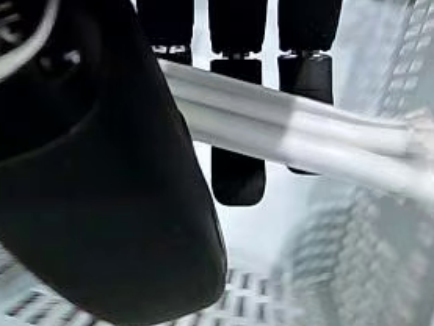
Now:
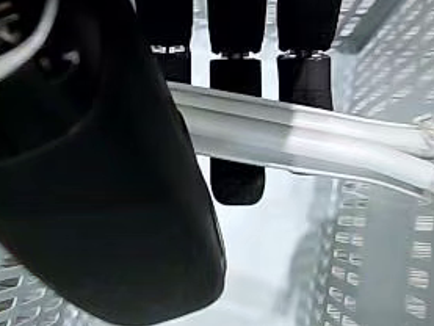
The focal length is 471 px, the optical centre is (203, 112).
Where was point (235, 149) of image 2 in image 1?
on the gripper
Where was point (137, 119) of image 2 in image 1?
on the gripper
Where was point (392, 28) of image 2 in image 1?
out of view
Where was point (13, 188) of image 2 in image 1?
on the gripper
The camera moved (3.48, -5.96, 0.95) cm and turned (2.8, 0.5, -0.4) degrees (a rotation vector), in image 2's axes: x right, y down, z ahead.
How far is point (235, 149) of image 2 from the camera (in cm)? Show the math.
Match in image 1: it moves with the camera, so can't triangulate
Depth by eye ≈ 10.6 cm
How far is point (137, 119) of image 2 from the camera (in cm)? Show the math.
Match in image 1: it moves with the camera, so can't triangulate
Depth by eye ≈ 7.0 cm
